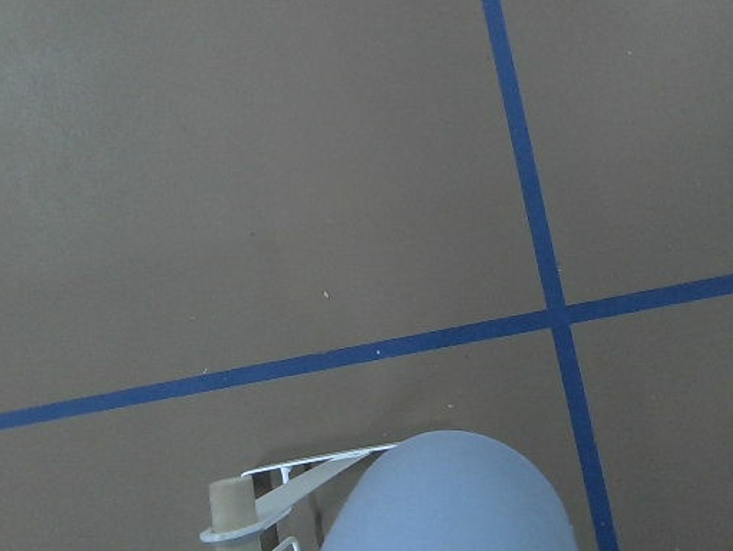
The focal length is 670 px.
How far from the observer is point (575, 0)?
0.38m

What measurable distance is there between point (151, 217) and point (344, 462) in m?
0.19

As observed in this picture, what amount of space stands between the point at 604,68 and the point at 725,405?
0.629ft

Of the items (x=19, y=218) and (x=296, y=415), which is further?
(x=19, y=218)

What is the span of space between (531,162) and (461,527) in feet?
0.87

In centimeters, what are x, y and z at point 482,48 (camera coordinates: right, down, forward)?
(6.7, -13.1, 38.4)

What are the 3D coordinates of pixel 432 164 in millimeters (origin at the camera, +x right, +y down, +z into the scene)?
(38, -64, 383)

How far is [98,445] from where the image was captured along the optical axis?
1.336ft

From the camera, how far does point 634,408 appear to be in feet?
1.12

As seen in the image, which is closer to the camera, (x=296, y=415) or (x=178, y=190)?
(x=296, y=415)

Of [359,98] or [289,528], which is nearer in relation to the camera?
[289,528]

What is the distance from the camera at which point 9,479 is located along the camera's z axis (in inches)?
16.47

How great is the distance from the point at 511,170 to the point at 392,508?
0.26m

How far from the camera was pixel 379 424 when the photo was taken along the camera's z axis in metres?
0.37

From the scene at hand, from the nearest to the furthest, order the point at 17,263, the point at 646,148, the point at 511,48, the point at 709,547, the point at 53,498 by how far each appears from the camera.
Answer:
the point at 709,547, the point at 646,148, the point at 511,48, the point at 53,498, the point at 17,263

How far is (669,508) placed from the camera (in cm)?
33.2

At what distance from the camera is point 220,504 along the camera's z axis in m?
0.20

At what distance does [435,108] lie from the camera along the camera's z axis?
1.267 feet

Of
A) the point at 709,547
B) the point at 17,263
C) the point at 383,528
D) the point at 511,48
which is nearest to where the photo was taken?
the point at 383,528

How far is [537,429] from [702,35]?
232mm

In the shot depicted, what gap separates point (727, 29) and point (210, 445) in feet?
1.22

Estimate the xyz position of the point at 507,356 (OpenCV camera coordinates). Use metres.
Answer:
(0.077, 0.044, 0.360)

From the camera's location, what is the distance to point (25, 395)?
0.42m
